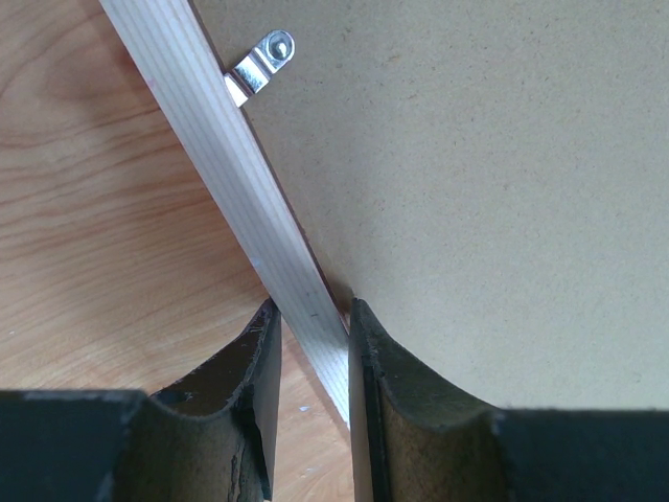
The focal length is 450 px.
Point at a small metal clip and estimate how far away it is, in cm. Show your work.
Location: (270, 54)
Opposite edges: (230, 93), (290, 37)
Size in the image = √((290 − 230)² + (93 − 37)²) = 82 px
Physical size ≈ 2.1 cm
Depth = focal length × physical size ÷ size in the image = 450 × 2.1 ÷ 82 = 11.5 cm
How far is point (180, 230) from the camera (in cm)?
13.3
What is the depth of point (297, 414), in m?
0.186
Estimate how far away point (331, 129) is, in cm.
12.5
